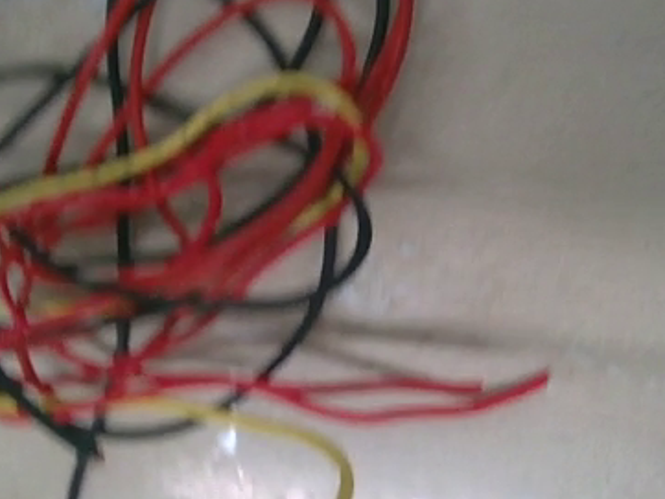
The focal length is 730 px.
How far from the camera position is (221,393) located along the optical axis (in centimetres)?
20.2

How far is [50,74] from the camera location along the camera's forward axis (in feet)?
0.691

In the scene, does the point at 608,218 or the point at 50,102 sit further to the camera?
the point at 50,102

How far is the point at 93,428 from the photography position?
8.34 inches

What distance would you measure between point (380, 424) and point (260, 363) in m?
0.037

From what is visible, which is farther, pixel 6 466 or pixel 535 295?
pixel 6 466

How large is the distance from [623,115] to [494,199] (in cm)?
3.5

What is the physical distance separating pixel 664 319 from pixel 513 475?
5.3cm

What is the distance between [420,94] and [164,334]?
0.311 ft

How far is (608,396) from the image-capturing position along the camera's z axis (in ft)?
0.563

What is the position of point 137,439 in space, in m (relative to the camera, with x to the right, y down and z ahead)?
(-0.058, 0.056, 0.213)

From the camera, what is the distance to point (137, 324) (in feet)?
0.683

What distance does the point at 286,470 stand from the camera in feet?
0.652

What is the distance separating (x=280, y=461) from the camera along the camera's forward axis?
19.9 cm

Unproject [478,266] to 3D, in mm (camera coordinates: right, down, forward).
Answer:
(36, 4, 179)

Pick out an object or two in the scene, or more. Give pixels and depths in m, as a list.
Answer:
- knot [140, 212]: 0.205 m

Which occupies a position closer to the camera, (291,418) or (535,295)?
(535,295)

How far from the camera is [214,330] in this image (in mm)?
202
